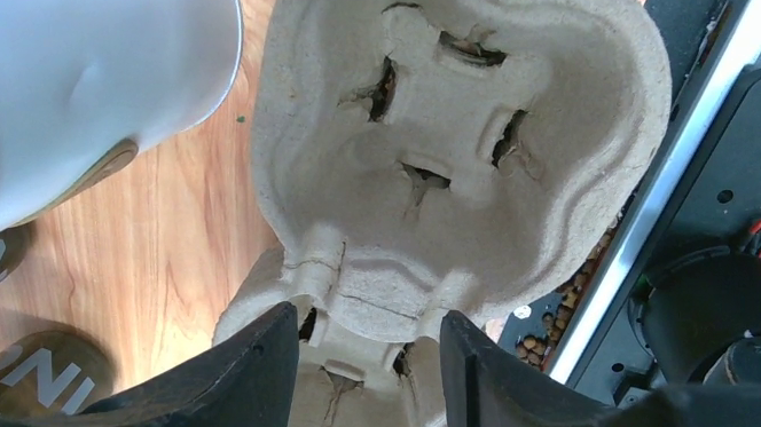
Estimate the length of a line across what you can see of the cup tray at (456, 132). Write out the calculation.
Physical size ≈ 9.9 cm
Opposite edges: (259, 204), (583, 262)
Size in pixels = √((583 − 259)² + (262 − 204)²) = 329 px
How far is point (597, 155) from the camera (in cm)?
13.2
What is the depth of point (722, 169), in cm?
20.3
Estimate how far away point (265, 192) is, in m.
0.15
